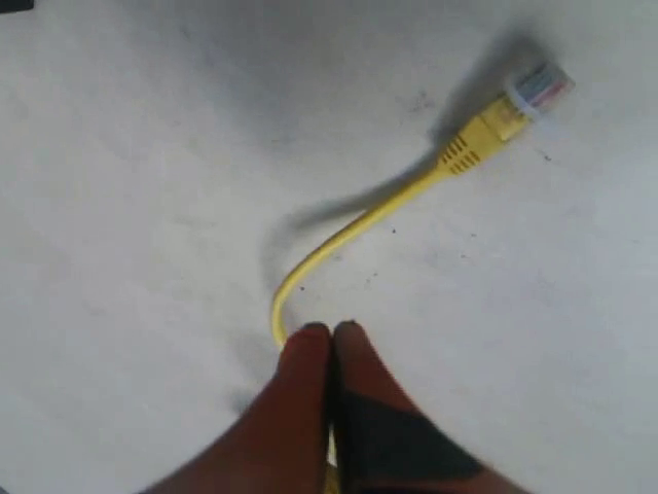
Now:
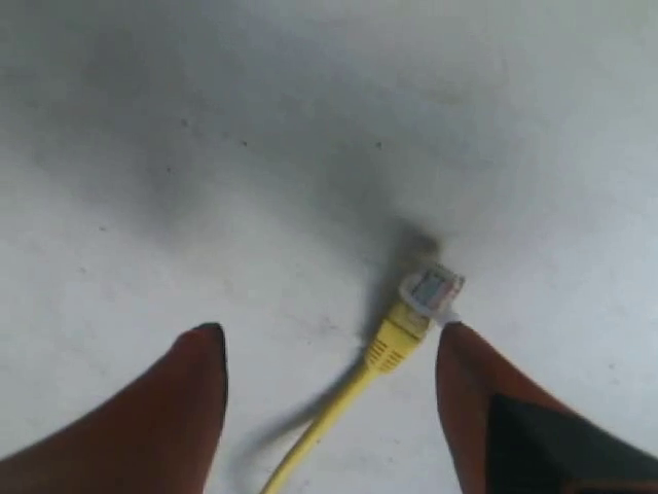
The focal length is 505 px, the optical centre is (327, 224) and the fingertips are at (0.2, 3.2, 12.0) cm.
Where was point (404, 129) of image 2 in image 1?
out of view
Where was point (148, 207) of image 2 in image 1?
out of view
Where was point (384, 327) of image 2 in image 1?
[471, 123]
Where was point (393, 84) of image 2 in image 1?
out of view
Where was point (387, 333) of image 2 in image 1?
[471, 131]
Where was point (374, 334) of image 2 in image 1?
[458, 129]
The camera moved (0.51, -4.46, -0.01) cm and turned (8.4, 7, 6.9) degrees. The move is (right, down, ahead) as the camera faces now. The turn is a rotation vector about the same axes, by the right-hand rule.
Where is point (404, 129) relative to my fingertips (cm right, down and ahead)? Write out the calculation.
In image 1: out of view, so can't triangulate
Depth by eye ~ 12.9 cm
Right of the camera = (x - centre x) * depth / focal length = (404 - 327) * 12.9 / 505 = 2.0 cm
Down from the camera = (y - centre y) * depth / focal length = (129 - 224) * 12.9 / 505 = -2.4 cm
From the fingertips = (right, down, depth) - fingertips = (2.0, -2.4, 12.9) - (0.2, 3.2, 12.0) = (1.8, -5.6, 0.9) cm
If I closed now, would that point be between the fingertips? no
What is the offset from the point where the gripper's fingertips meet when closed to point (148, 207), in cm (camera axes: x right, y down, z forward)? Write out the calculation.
In image 1: out of view, so can't triangulate
Depth by eye ~ 15.5 cm
Right of the camera = (x - centre x) * depth / focal length = (148 - 327) * 15.5 / 505 = -5.5 cm
Down from the camera = (y - centre y) * depth / focal length = (207 - 224) * 15.5 / 505 = -0.5 cm
From the fingertips = (right, down, depth) - fingertips = (-5.5, -0.5, 15.5) - (0.2, 3.2, 12.0) = (-5.7, -3.7, 3.5) cm
If I closed now, would that point be between the fingertips? no
